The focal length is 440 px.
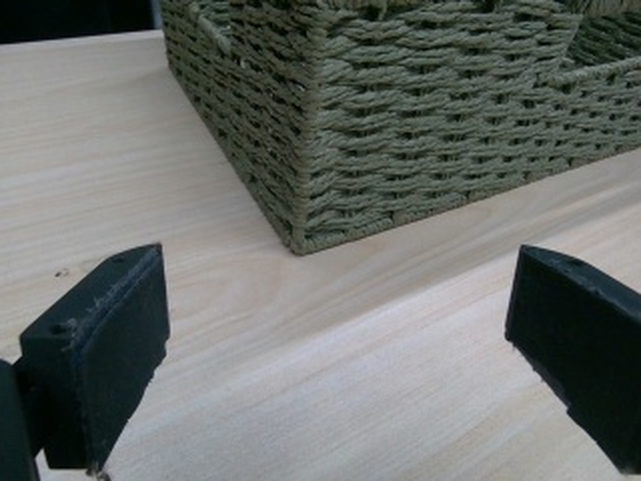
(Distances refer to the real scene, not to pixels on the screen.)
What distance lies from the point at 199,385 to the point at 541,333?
0.128m

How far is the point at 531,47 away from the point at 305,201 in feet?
0.450

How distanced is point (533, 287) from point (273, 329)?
123 millimetres

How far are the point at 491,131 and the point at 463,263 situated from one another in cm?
7.4

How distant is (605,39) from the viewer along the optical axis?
38.1 centimetres

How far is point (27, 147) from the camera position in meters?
0.273

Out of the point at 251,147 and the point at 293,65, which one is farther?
the point at 251,147

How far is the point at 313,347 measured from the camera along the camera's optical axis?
18.8 centimetres

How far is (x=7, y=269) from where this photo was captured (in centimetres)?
20.1

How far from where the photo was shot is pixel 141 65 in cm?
37.8

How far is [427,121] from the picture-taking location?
213 millimetres

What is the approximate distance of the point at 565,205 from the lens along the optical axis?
28.0 cm

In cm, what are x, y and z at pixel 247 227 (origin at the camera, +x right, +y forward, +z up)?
(-4.1, 23.8, 0.7)

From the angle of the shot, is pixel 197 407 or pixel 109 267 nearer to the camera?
pixel 109 267

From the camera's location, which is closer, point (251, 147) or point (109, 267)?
point (109, 267)

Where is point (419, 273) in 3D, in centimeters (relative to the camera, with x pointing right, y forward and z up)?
(5.1, 22.6, -1.7)

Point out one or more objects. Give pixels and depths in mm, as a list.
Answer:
- basket (435, 121): 215 mm

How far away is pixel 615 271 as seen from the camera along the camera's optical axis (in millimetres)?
240
